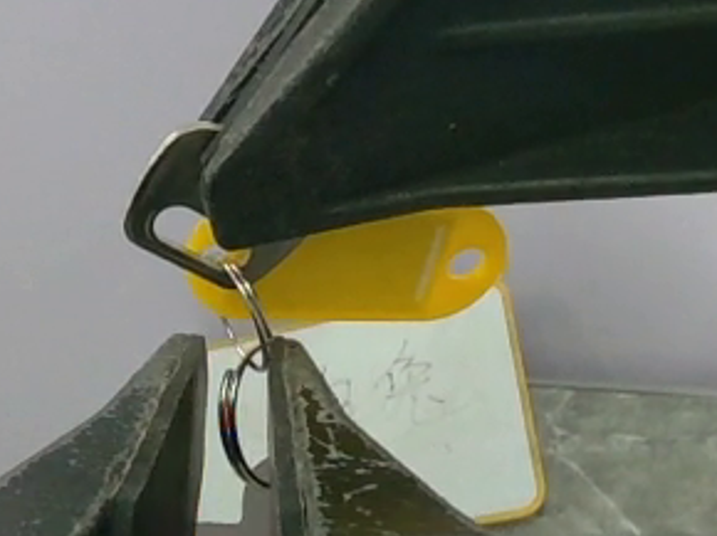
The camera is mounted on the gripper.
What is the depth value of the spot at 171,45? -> ~33.6 inches
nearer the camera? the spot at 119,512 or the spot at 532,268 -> the spot at 119,512
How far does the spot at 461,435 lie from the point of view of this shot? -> ~30.4 inches
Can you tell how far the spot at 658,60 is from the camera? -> ~4.7 inches
